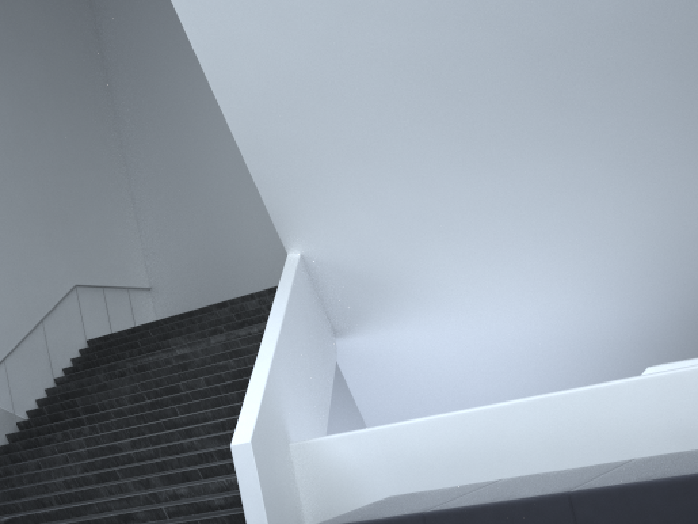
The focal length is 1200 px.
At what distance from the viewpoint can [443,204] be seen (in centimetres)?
1591

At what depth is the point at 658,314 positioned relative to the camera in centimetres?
1634

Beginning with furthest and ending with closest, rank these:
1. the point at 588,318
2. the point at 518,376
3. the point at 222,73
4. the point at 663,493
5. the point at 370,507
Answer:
the point at 518,376 → the point at 588,318 → the point at 222,73 → the point at 370,507 → the point at 663,493

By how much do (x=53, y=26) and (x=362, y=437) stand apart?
48.9ft

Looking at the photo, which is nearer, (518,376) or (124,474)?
(124,474)

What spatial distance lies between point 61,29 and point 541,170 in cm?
1420

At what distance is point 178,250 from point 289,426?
12343 mm

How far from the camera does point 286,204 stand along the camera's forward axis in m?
17.1

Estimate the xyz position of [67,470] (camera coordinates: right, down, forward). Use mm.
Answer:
(-4057, 2995, 17117)

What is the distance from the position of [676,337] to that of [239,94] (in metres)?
6.79

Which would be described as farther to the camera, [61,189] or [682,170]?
[61,189]

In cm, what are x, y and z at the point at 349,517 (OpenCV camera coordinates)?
(0, 203, 957)

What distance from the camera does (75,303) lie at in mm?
23162

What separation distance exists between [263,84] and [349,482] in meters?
5.06

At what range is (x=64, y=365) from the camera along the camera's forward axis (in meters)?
22.2

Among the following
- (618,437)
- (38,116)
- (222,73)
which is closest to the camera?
(618,437)

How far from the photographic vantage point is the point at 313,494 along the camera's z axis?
13938 millimetres

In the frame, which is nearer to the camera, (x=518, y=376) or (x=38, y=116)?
(x=518, y=376)

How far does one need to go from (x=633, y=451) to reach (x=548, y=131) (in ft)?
13.2

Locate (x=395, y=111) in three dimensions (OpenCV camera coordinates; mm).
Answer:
(557, -1825, 14697)

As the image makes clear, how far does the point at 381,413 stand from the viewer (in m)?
21.7

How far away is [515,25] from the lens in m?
12.9

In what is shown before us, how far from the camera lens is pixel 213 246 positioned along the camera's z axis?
25.6 metres
